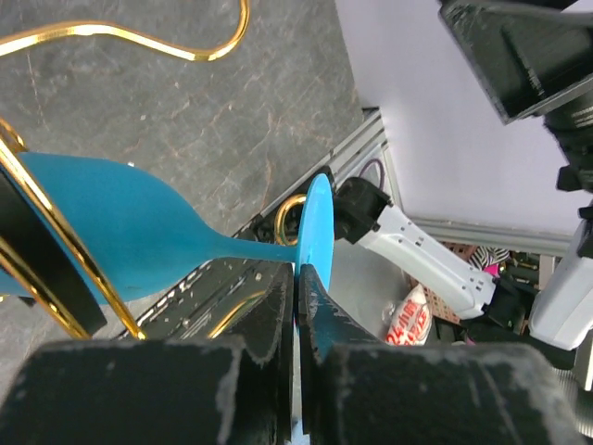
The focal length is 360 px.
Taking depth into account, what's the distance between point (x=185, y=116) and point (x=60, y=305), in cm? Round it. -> about 34 cm
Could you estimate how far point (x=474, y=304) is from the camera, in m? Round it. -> about 0.48 m
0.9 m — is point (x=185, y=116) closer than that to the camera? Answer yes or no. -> yes
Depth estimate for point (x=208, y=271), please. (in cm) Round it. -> about 48 cm
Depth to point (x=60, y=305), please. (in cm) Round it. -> about 14 cm
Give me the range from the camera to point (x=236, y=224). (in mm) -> about 509 mm
